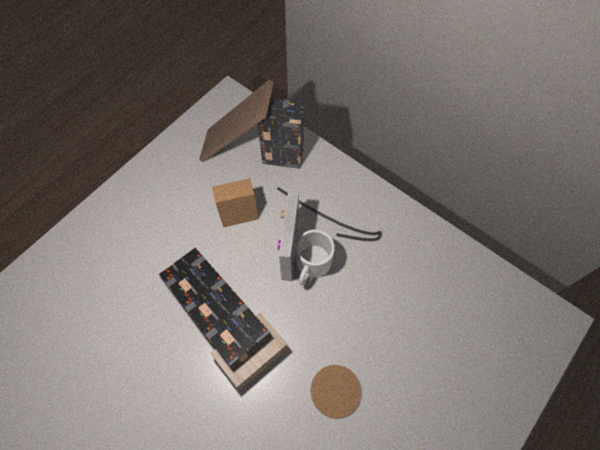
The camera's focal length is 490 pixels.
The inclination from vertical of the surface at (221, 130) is 39 deg.
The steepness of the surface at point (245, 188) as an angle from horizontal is 0 deg.
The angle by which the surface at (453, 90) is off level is 90 deg.
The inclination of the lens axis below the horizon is 64 deg.
